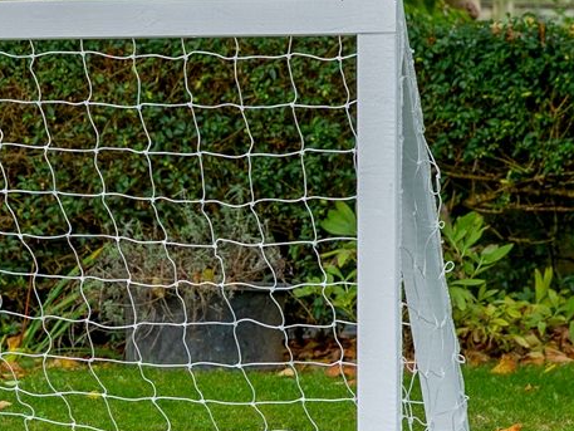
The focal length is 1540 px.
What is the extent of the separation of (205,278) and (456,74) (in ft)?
6.46

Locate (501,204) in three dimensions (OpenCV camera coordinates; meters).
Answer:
(1.16, -0.06, 8.51)

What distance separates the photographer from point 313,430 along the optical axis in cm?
592

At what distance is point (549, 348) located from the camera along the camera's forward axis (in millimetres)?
7778

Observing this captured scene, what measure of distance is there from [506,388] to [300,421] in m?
1.07

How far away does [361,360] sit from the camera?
430 cm

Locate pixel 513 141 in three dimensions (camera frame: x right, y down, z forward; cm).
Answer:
(122, -40, 851)

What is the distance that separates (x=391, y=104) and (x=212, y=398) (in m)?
2.60

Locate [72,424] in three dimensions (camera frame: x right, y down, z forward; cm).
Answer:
(-77, 75, 547)

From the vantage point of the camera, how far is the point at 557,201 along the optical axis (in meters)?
8.66

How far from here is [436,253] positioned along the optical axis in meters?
5.00

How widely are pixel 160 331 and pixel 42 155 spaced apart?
3.80ft

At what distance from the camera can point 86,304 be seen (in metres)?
7.41

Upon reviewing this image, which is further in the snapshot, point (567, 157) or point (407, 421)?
point (567, 157)

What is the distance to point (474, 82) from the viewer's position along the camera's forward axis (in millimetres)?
8399

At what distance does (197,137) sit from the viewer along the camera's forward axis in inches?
297

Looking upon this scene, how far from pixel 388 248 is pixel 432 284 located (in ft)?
2.48

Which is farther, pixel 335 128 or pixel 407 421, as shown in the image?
pixel 335 128

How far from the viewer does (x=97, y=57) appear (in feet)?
26.1

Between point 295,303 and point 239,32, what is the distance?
12.4 feet
